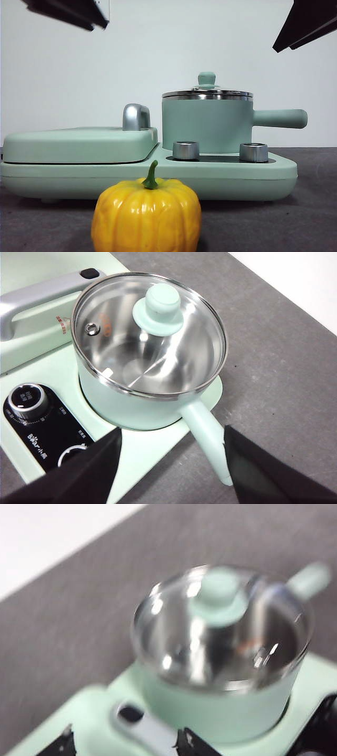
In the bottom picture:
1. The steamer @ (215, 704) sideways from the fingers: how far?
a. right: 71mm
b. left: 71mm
a
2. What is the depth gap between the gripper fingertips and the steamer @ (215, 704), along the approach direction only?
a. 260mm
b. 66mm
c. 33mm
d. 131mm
d
